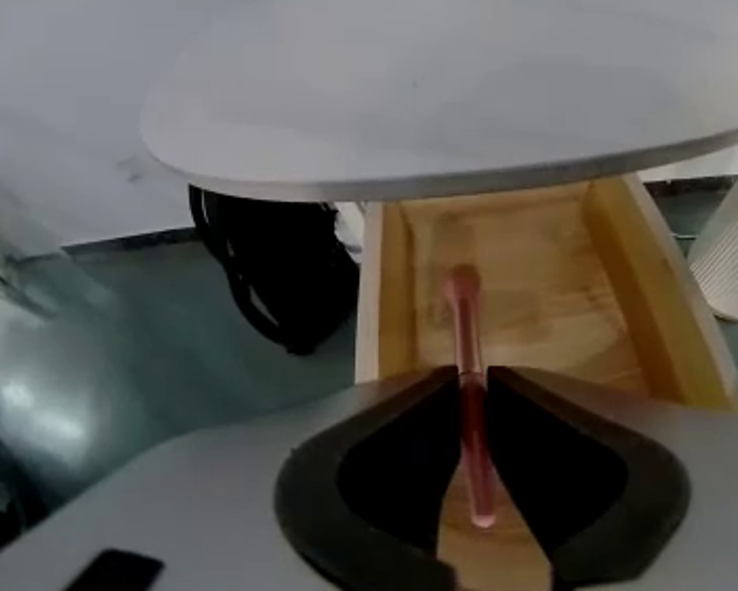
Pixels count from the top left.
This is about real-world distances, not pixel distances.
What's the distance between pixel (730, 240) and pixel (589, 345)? 0.645 metres
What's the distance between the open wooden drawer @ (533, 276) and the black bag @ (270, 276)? 0.706 metres
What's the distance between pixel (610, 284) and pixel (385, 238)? 0.243 metres
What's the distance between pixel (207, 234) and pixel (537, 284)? 0.813 metres
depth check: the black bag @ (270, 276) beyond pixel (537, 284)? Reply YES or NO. YES
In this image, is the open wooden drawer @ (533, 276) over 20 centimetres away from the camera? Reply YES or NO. YES
